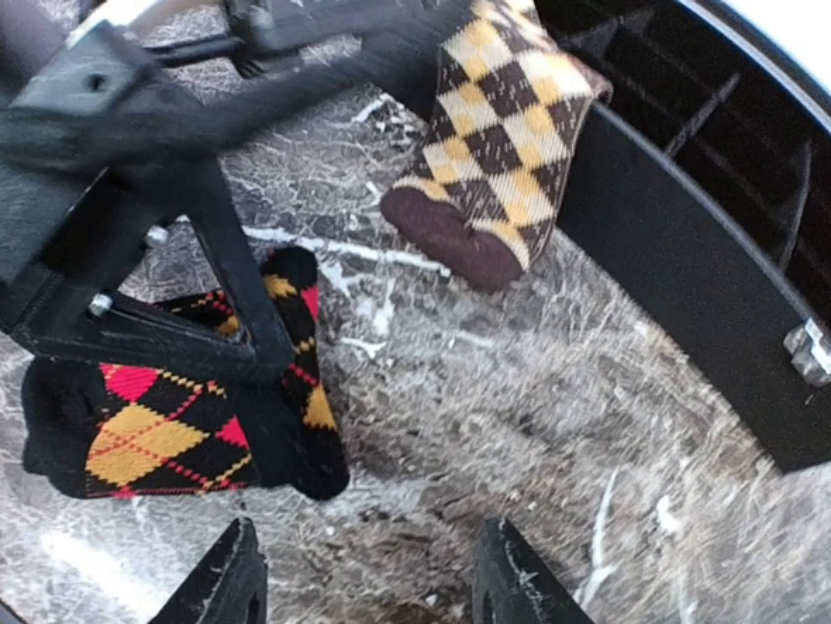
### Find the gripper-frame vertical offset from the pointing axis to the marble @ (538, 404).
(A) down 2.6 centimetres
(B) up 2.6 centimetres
A

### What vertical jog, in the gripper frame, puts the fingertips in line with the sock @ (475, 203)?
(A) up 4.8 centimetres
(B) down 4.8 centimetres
A

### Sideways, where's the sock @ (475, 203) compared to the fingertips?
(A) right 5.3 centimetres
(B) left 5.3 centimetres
A

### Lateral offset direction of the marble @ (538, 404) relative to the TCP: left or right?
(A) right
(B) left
A

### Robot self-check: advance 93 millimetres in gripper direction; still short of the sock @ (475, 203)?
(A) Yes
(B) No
A

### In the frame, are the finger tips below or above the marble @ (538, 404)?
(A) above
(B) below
B

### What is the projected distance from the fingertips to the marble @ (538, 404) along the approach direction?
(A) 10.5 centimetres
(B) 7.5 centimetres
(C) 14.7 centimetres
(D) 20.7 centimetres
A

